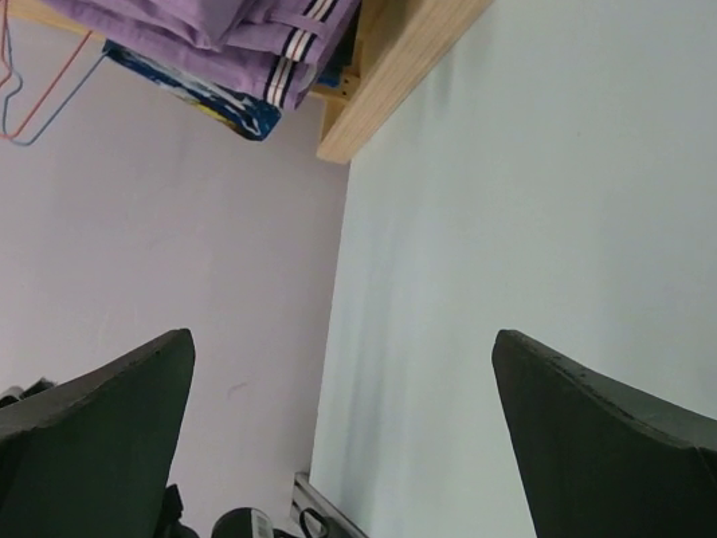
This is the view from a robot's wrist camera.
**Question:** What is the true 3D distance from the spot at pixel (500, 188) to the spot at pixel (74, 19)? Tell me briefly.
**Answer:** I get 368mm.

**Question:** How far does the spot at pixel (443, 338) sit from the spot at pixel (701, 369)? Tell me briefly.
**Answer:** It's about 227mm.

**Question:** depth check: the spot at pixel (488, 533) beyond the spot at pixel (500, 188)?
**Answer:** no

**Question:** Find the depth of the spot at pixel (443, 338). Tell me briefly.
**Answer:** 423mm from the camera.

